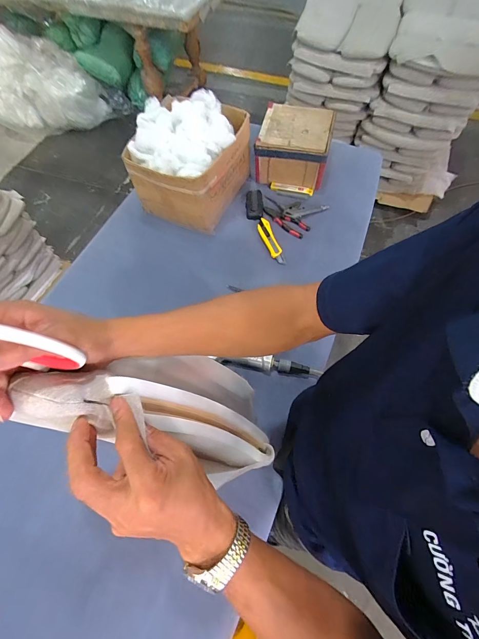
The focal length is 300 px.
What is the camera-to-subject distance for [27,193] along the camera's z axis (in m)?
2.269

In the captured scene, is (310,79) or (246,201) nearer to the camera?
(246,201)

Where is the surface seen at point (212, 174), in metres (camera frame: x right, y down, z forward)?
(-0.070, -0.368, 0.757)

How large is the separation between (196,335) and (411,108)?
160.6cm

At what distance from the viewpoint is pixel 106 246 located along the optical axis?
0.840m

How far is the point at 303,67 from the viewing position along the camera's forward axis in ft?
4.537

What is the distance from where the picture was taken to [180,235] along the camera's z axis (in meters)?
0.884

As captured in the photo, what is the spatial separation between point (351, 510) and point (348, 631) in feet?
0.311

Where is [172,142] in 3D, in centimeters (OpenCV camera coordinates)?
(-17.1, -45.2, 76.2)

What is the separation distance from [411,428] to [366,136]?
170.6 centimetres

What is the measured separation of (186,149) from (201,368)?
61.4cm

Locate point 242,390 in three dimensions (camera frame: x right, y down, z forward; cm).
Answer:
(0.6, 12.0, 50.5)

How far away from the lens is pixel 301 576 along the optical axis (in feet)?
0.943

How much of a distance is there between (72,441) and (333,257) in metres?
0.810

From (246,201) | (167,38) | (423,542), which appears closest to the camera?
(423,542)

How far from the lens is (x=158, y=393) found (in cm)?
31.3

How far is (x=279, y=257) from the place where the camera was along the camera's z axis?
0.843 m

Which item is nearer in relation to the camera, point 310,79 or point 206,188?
point 206,188

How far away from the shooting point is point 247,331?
0.336m

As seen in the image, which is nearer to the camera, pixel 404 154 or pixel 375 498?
pixel 375 498

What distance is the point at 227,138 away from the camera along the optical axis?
750mm

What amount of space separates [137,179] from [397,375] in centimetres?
81.4

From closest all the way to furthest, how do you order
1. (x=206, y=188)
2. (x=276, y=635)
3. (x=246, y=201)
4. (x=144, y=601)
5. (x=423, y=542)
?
(x=423, y=542) → (x=276, y=635) → (x=144, y=601) → (x=206, y=188) → (x=246, y=201)
